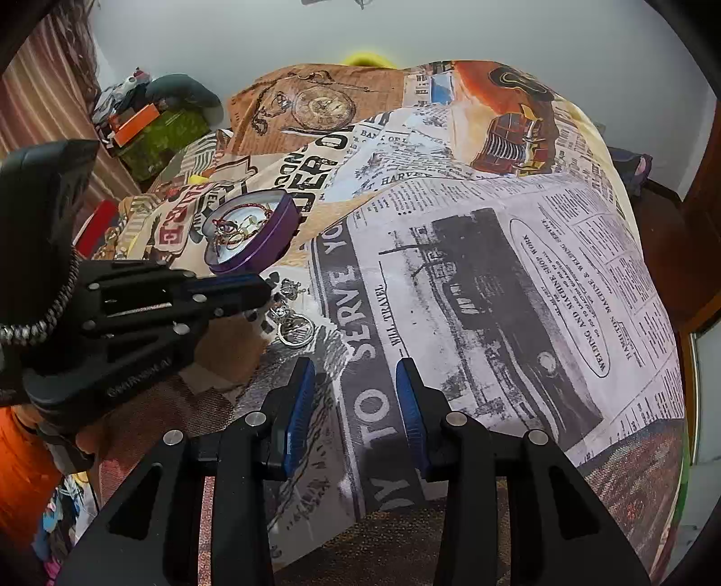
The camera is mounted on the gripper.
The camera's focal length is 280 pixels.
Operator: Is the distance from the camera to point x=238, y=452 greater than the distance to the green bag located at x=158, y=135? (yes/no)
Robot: No
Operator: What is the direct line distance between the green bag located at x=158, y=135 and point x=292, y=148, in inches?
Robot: 49.7 in
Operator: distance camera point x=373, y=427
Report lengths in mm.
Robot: 114 mm
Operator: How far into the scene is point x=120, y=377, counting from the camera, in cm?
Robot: 7.1 cm
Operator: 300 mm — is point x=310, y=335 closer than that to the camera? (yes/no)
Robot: Yes
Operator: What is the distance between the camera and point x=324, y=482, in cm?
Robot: 9.9 cm
